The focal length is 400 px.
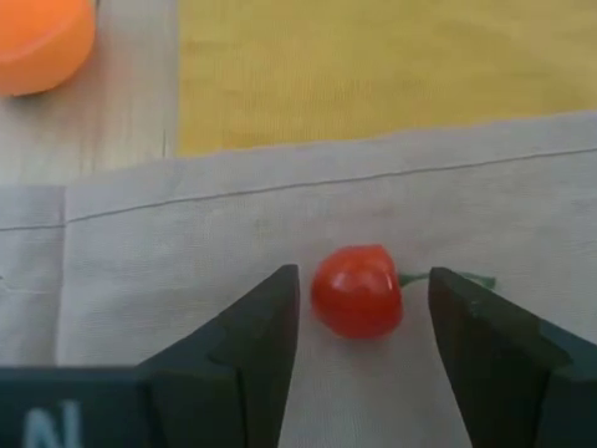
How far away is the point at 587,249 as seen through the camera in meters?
0.123

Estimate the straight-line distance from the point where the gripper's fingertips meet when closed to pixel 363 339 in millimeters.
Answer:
15

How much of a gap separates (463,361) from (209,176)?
9.2 centimetres

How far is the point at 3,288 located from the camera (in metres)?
0.130

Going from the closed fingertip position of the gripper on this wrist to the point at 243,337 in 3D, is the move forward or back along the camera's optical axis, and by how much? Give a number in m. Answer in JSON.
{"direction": "back", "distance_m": 0.041}

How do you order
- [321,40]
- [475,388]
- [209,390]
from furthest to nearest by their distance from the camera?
[321,40] > [475,388] > [209,390]

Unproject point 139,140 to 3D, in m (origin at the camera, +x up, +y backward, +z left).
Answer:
(0.028, -0.139, 0.053)

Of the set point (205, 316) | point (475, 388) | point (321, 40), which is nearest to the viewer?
point (475, 388)

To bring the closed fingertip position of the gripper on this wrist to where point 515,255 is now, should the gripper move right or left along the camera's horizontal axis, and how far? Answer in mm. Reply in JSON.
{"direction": "right", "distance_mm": 50}

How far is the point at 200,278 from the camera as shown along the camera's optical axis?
12.7cm

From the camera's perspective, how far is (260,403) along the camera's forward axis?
68mm

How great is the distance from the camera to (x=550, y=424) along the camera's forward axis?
0.058 meters

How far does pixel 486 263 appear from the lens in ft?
0.406

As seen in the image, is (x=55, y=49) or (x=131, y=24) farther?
(x=131, y=24)

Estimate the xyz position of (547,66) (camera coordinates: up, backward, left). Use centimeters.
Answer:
(5.7, -13.9, -9.1)

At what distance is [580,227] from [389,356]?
0.249 feet

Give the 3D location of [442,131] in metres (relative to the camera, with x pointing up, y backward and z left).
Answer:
(0.031, -0.134, -0.049)

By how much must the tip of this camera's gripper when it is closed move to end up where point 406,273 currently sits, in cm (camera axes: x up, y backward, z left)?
(0.2, -1.6, -1.4)

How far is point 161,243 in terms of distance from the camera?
0.424 feet

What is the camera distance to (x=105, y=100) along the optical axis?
0.144 m

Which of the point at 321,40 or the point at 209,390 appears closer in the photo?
the point at 209,390

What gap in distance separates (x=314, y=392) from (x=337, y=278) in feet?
0.122

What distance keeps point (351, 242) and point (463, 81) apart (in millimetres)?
71

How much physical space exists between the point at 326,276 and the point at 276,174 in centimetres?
4.0

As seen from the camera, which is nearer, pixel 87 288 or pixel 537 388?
pixel 537 388

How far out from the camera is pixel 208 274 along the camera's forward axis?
0.127m
